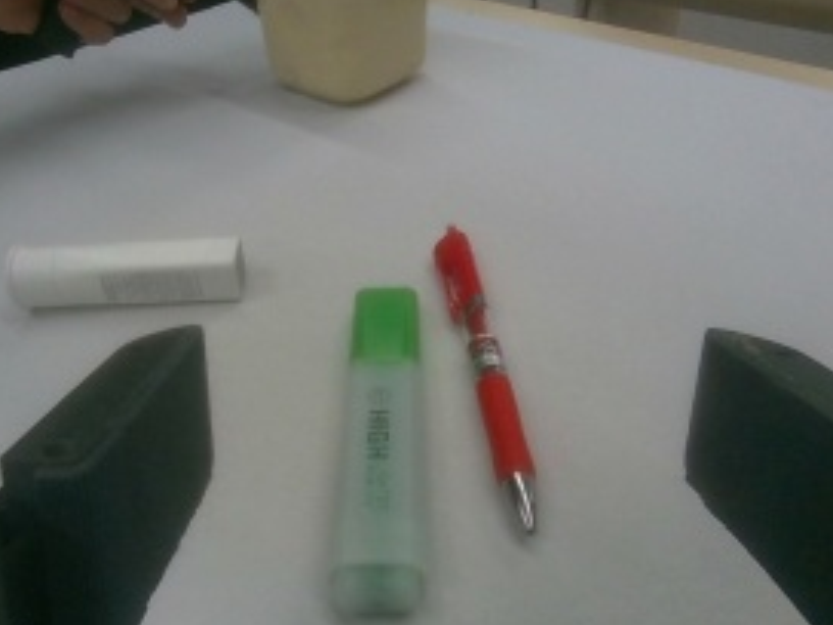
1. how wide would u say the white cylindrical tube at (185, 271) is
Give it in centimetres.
2.3
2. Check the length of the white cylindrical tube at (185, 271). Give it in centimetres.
9.1
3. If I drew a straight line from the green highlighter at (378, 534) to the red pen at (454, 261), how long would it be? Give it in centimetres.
12.8
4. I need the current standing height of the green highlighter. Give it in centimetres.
1.6
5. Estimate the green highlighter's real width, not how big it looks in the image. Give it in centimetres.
2.2
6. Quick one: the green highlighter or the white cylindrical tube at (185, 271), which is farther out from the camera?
white cylindrical tube
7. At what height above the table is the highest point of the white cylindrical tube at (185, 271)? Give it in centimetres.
2.1
